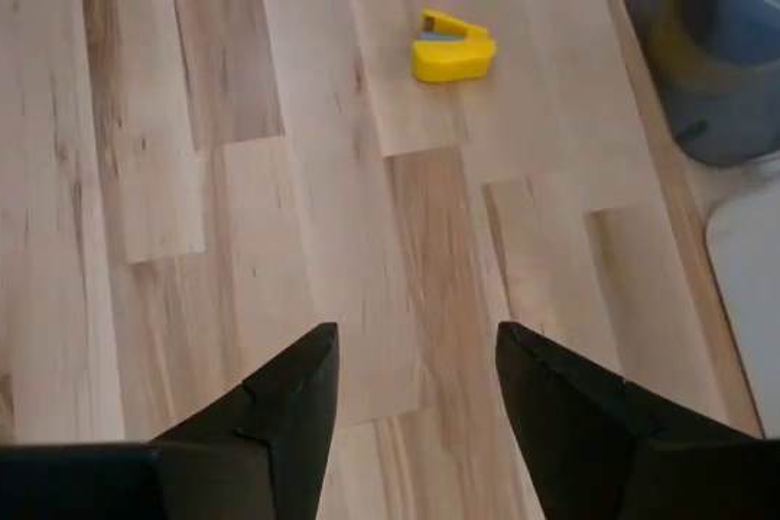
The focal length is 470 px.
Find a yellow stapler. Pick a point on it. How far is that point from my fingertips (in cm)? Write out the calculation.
Where the fingertips would meet: at (427, 340), depth ≈ 10.9 cm
Yellow stapler: at (455, 45), depth ≈ 21.7 cm
Ahead = object depth − fingertip depth = 21.7 − 10.9 = 10.8 cm
Right of the fingertips ≈ 2.3 cm
Down from the fingertips ≈ -11.9 cm
Total distance = √(ahead² + right² + down²) = √(10.8² + 2.3² + (-11.9)²) = 16.2 cm
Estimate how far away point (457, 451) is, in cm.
20.3
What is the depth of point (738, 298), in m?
0.208
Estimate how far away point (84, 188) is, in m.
0.212
